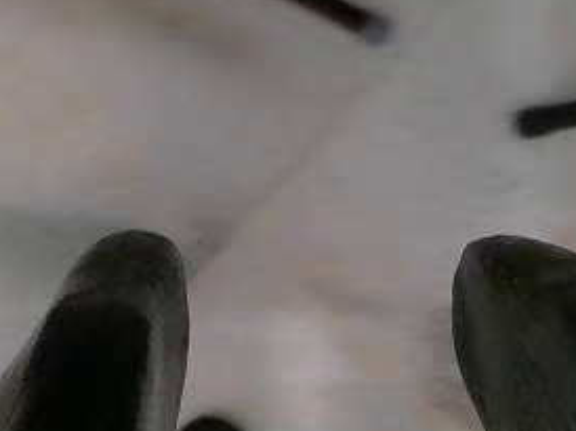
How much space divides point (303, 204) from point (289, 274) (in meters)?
0.056

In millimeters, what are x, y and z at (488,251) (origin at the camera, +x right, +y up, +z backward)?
(24, -4, -105)

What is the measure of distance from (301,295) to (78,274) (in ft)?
1.895

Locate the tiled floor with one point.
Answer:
(154,43)

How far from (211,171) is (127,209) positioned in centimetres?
7.3

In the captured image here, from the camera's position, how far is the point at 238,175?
2.211ft

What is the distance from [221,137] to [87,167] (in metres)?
0.110

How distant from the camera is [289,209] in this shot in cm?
67.2

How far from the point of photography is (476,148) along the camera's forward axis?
0.692 m

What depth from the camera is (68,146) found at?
668 millimetres

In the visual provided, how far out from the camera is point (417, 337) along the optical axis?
2.180 ft

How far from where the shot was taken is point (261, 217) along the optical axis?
670mm

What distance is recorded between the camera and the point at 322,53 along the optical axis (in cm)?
70.0

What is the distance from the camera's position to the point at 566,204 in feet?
2.266

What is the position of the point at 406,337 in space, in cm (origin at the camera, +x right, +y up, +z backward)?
(8.9, -9.3, -66.4)
